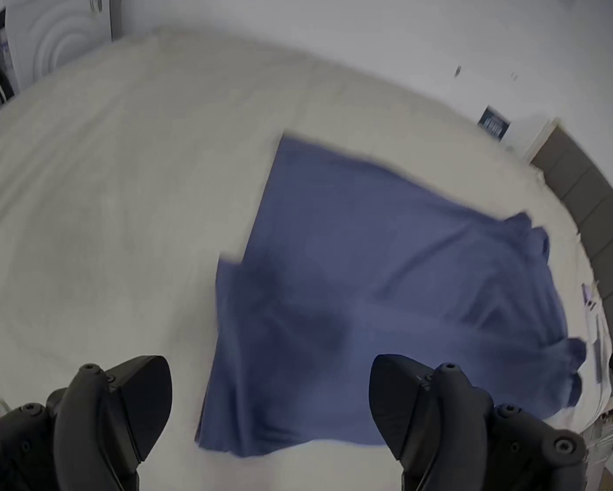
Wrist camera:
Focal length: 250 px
Give the depth of the point at (210, 361) relative to the camera.
A. 0.165 m B. 0.094 m
Answer: A
Does the point at (438, 121) lie farther from the camera than the point at (175, 339)?
A. Yes B. No
Answer: A
Compute the norm of the vector from the point at (438, 121) to the point at (166, 177).
A. 0.766 m B. 1.564 m C. 3.196 m
Answer: A
So is the point at (166, 177) further from the camera than 0.16 m, would you say?
A. Yes B. No
Answer: A
In this picture, how far from the camera is the point at (233, 229)?
A. 0.489 m B. 1.032 m C. 0.232 m
Answer: C
